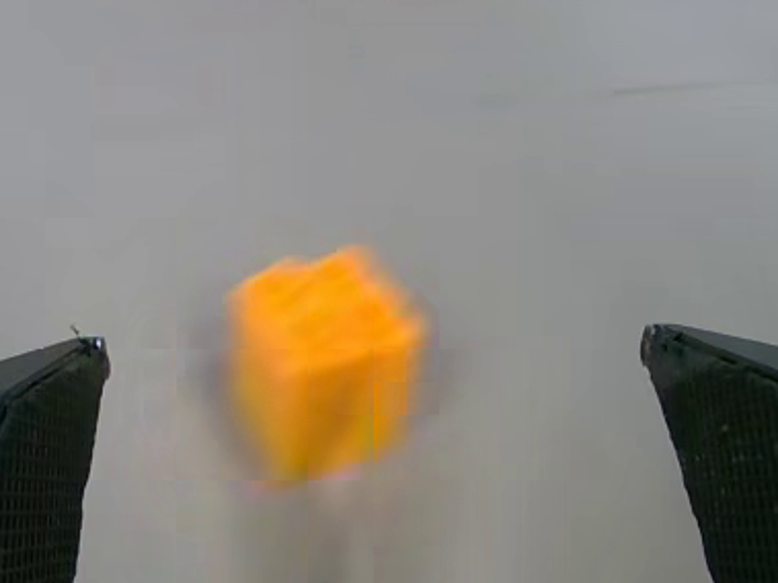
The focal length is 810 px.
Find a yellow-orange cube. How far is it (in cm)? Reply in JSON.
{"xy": [325, 358], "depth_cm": 16.9}
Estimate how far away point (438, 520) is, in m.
0.193
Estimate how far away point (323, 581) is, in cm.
17.8
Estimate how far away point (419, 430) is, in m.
0.210
